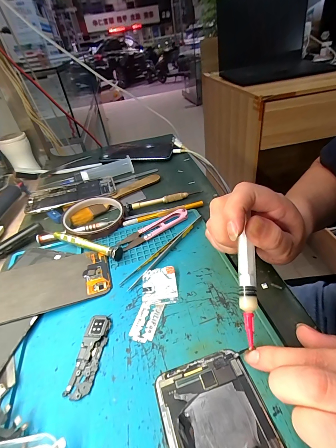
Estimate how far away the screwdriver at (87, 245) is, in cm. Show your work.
Opposite edges: (52, 236), (123, 254)
Actual size across the view ≈ 9.1 cm
Size in the image = √((123 − 52)² + (254 − 236)²) = 73 px
Focal length ≈ 240 px
Depth = focal length × actual size ÷ size in the image = 240 × 9.1 ÷ 73 = 29.9 cm
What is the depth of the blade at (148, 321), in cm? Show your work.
Opposite edges: (152, 304), (138, 342)
Actual size across the view ≈ 3.6 cm
Size in the image = √((152 − 138)² + (342 − 304)²) = 40 px
Depth = focal length × actual size ÷ size in the image = 240 × 3.6 ÷ 40 = 21.6 cm
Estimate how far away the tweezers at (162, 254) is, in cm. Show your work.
Opposite edges: (128, 287), (201, 216)
Actual size across the view ≈ 11.7 cm
Size in the image = √((201 − 128)² + (287 − 216)²) = 102 px
Depth = focal length × actual size ÷ size in the image = 240 × 11.7 ÷ 102 = 27.5 cm
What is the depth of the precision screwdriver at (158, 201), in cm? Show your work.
Opposite edges: (125, 208), (200, 191)
Actual size across the view ≈ 11.4 cm
Size in the image = √((200 − 125)² + (208 − 191)²) = 77 px
Depth = focal length × actual size ÷ size in the image = 240 × 11.4 ÷ 77 = 35.5 cm
